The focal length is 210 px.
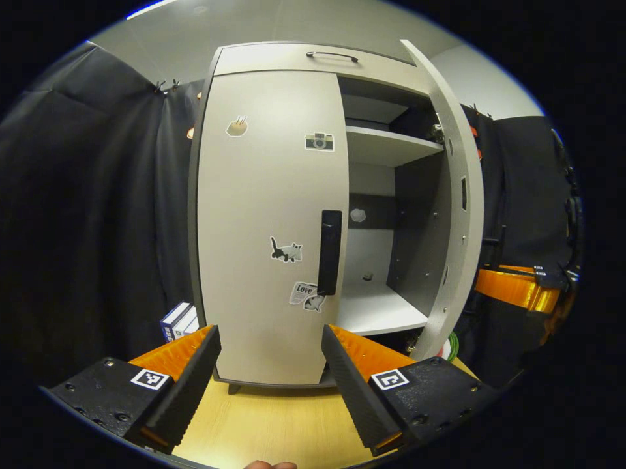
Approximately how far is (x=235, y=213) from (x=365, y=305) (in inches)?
16.60

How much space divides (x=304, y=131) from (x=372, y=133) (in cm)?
14.9

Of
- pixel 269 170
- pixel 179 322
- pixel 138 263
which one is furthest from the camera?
pixel 138 263

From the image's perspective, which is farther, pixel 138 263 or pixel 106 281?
pixel 138 263

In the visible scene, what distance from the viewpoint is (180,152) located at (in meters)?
0.666

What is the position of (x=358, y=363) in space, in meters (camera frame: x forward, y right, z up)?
(0.091, 0.029, -0.078)

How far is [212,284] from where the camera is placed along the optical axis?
1.069 feet

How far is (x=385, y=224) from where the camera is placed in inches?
25.21

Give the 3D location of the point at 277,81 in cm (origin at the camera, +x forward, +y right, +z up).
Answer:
(29.1, -4.7, 33.2)

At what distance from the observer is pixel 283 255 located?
32.9 centimetres

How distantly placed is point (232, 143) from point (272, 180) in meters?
0.103

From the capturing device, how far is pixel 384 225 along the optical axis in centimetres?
64.0

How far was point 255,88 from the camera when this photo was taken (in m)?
0.289

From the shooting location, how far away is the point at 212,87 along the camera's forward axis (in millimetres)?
279

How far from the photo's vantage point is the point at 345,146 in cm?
31.4

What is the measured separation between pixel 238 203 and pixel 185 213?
53.8 centimetres

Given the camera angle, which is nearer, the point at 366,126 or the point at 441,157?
the point at 441,157

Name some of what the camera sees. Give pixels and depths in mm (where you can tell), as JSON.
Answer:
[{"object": "bench", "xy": [272, 423]}, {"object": "light cabinet", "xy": [377, 146], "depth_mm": 432}]
